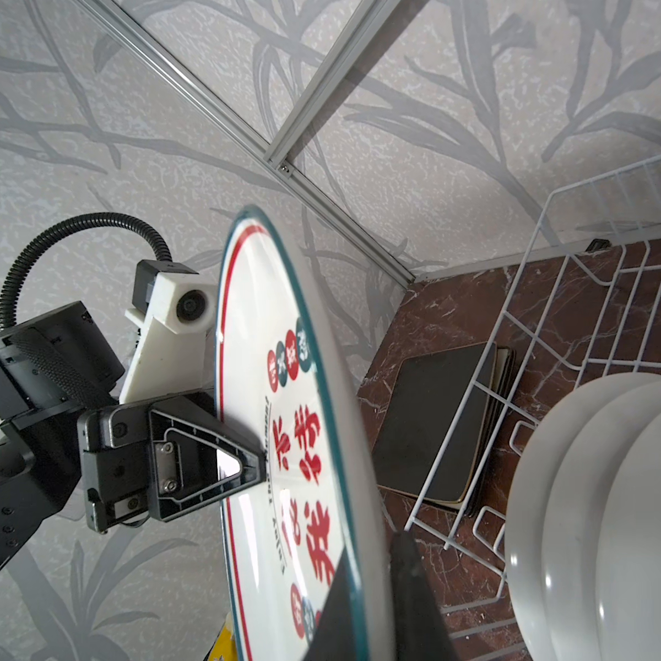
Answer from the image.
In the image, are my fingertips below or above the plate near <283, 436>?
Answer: In the image, the fingertips are below the plate near <283, 436>.
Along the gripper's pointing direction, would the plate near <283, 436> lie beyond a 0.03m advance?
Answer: yes
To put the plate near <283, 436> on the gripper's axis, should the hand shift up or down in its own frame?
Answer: Shift down.
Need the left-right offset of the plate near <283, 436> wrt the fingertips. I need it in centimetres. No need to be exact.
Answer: From here, 4cm to the left.
